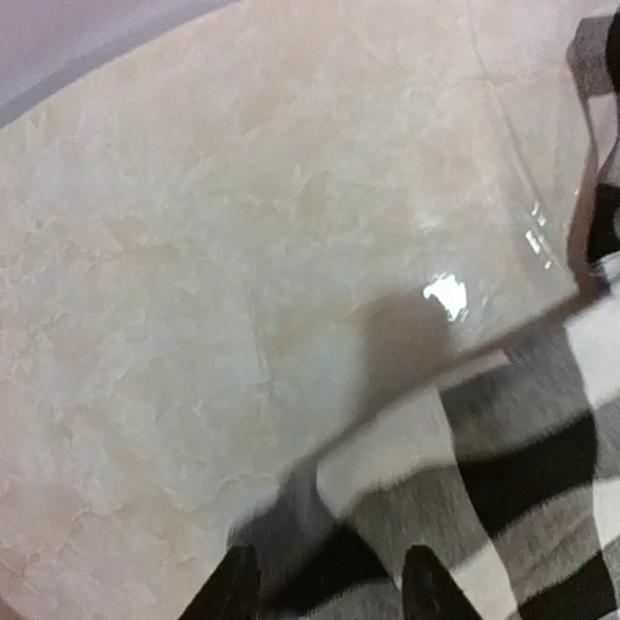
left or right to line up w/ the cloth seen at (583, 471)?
right

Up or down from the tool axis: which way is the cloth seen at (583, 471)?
down

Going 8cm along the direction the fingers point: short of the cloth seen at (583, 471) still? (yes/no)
no

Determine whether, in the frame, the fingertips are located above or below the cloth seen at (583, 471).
below

